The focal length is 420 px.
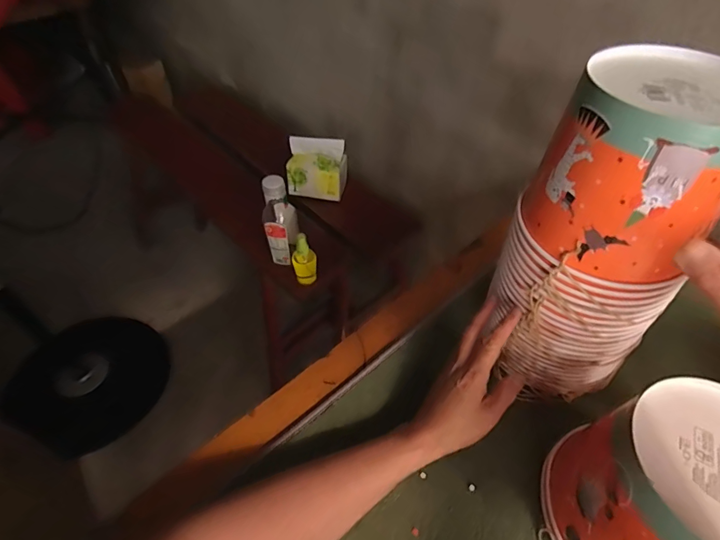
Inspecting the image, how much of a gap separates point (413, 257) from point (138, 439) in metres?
0.854

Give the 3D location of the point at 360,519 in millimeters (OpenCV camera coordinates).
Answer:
(1, 231, 386)

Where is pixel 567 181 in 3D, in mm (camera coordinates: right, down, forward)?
(165, -70, 320)

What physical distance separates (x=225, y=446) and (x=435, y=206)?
774mm

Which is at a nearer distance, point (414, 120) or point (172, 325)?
point (414, 120)

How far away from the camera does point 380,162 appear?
3.683 ft

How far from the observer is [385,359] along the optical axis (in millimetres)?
502

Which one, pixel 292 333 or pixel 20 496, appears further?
pixel 292 333

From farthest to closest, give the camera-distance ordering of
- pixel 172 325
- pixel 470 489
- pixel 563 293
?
1. pixel 172 325
2. pixel 470 489
3. pixel 563 293

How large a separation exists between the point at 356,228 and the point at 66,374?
884 millimetres

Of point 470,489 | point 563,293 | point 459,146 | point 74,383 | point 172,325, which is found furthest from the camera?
point 172,325

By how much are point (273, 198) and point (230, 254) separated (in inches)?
33.46

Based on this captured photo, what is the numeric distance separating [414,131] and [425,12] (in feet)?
0.839

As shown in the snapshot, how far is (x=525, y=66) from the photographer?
0.774 m

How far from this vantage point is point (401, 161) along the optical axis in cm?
108.7

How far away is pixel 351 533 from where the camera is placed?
1.272 ft

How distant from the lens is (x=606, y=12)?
0.611 m

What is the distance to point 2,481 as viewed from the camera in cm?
66.6

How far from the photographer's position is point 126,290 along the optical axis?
141.2 cm

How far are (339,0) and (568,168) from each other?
3.055 ft

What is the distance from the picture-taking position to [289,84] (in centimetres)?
155.0

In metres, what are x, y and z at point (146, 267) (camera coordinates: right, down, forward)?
(-0.696, -0.010, 1.403)

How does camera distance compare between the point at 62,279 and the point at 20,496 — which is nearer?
the point at 20,496
